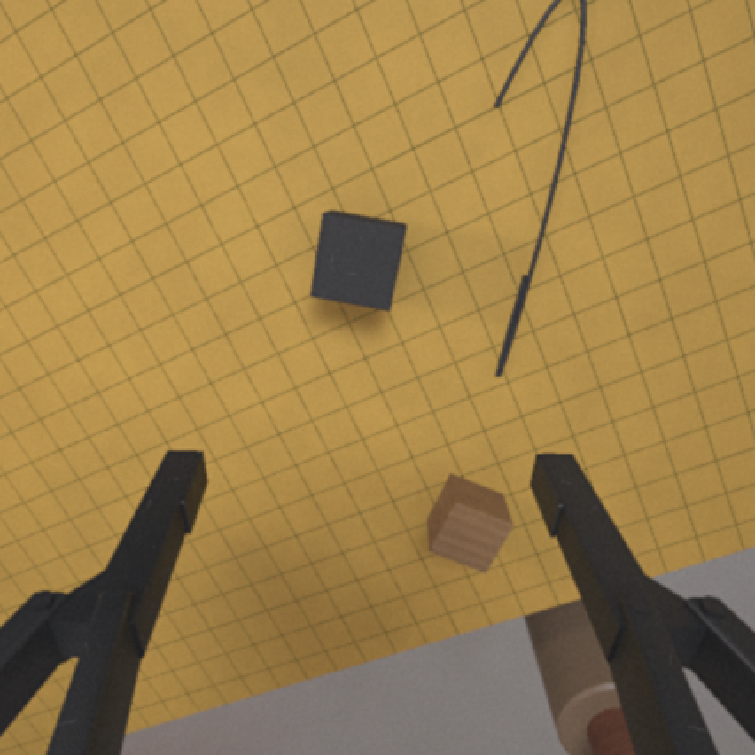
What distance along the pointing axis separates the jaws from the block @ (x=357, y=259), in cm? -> around 17.1 centimetres
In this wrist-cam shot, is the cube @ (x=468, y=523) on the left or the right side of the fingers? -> right
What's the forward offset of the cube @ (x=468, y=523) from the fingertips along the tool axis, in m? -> around 0.135 metres
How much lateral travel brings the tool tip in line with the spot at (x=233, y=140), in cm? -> 7.8 centimetres left
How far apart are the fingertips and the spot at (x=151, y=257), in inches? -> around 10.4 inches
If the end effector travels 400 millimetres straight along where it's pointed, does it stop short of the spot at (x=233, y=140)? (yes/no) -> no
